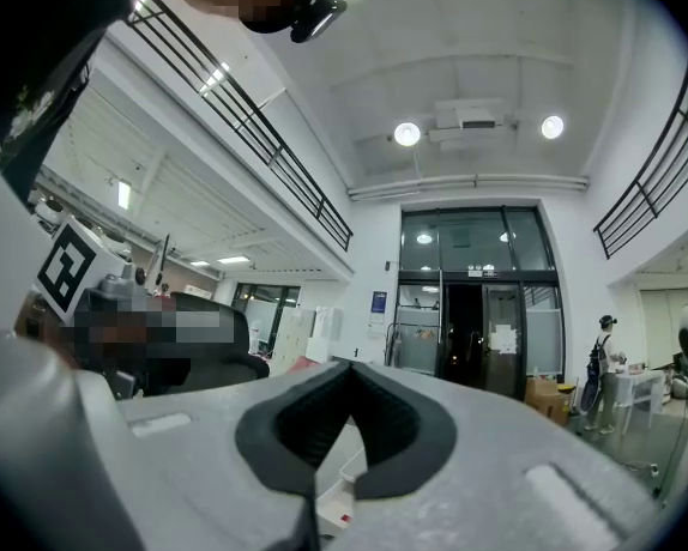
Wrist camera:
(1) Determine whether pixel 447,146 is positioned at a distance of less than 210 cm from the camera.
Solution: No.
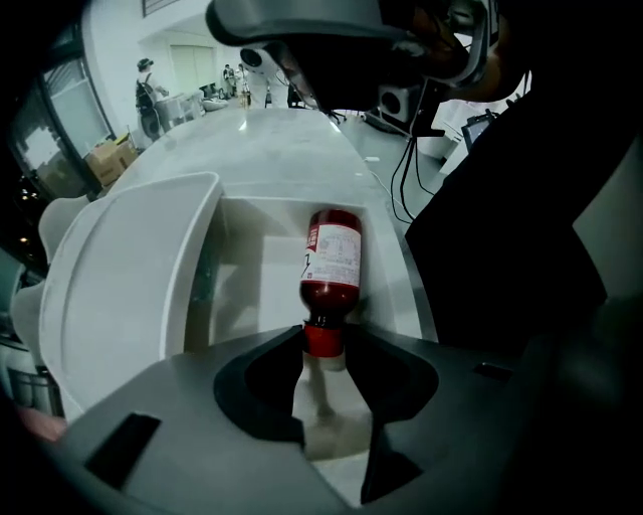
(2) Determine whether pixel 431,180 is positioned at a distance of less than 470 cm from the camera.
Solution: Yes.
